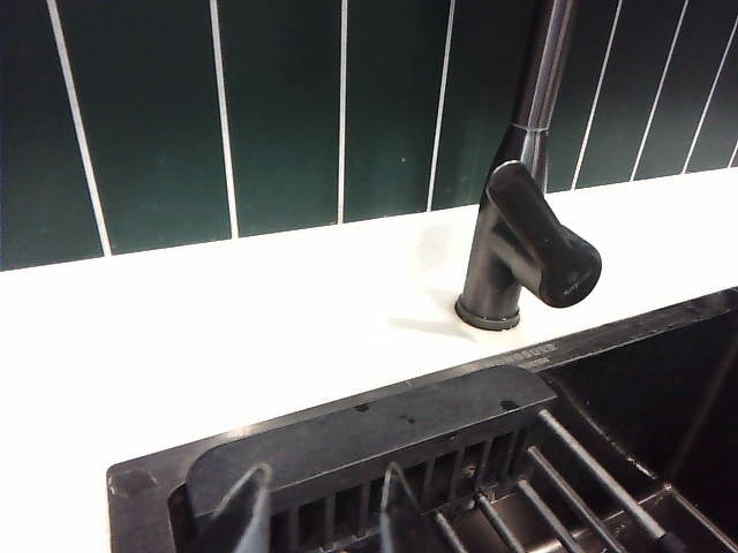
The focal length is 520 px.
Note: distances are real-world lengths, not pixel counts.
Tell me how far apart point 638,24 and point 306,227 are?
31.5cm

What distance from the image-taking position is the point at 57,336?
1.060 ft

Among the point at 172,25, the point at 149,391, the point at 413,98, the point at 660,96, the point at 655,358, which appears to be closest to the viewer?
the point at 172,25

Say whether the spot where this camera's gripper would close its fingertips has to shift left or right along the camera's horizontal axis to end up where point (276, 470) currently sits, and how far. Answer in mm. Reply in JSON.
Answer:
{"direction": "left", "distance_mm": 41}

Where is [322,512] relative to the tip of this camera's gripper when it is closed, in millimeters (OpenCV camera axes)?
(-20, 85, 180)

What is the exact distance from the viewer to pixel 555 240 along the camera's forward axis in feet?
0.924

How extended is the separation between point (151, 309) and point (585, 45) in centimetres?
37.7

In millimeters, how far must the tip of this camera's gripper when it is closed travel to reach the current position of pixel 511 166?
195

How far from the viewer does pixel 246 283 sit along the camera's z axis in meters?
0.363

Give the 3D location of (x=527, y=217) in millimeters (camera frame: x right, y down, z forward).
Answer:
(76, -31, 267)

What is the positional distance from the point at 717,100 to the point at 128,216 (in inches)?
21.24

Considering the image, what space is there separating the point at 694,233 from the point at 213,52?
19.84 inches

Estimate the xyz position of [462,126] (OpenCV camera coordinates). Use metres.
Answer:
(0.063, -0.114, 0.393)

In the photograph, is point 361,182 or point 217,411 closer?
point 217,411

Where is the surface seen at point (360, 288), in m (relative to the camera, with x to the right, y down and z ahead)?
(-0.015, 0.008, 0.409)

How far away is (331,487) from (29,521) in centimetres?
13.5

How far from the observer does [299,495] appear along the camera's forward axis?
0.843 feet

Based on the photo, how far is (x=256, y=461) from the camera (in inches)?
10.23

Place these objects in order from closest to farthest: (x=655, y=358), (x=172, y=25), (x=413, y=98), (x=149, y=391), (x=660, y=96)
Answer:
(x=172, y=25)
(x=149, y=391)
(x=413, y=98)
(x=655, y=358)
(x=660, y=96)

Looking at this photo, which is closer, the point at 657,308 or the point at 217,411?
the point at 217,411

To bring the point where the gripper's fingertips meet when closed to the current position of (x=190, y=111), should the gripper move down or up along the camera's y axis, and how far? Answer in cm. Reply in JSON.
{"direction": "up", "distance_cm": 13.5}

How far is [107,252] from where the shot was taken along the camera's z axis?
0.323 meters

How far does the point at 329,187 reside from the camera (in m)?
0.369

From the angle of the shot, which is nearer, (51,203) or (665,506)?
(51,203)

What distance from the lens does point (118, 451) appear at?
0.268 meters

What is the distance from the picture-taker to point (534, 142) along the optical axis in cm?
31.9

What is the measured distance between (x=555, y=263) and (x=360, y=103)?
0.165 metres
